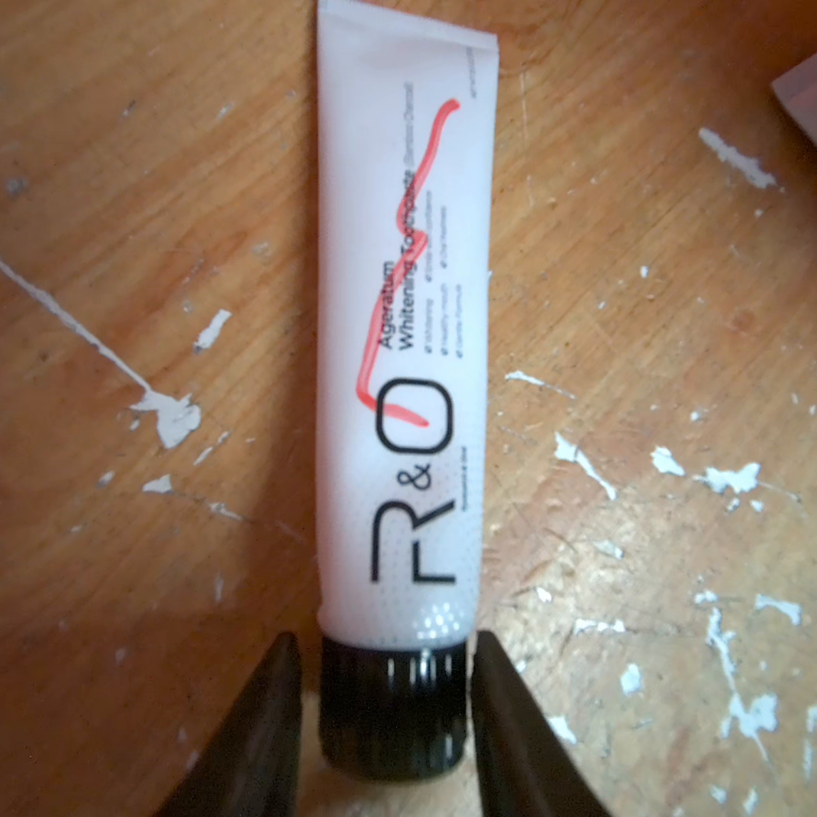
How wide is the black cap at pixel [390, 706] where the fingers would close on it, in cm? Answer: 2.7 centimeters.
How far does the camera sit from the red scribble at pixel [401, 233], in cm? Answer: 9.5 centimeters.
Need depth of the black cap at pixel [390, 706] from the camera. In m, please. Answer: 0.079 meters.
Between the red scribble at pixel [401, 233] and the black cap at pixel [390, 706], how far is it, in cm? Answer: 8.4 centimeters.
